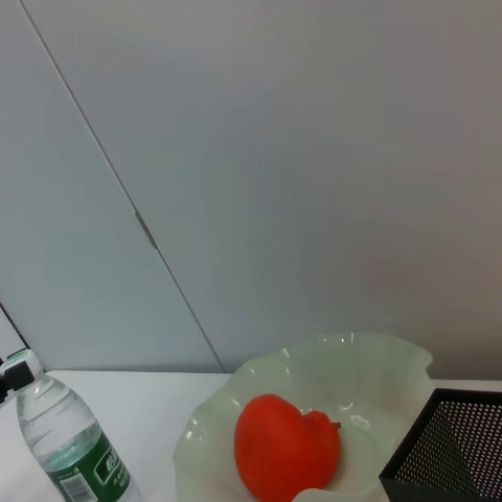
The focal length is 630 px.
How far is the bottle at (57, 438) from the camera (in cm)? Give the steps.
True size ≈ 5.8 cm
Endpoints: (34, 454), (93, 415)
Apparent size = √((93 - 34)² + (454 - 415)²) = 71 px
Distance = focal length × true size / apparent size = 630 × 5.8 / 71 = 51.5 cm
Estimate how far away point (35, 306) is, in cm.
93.1
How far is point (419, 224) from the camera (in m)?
0.503
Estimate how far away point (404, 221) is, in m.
0.509
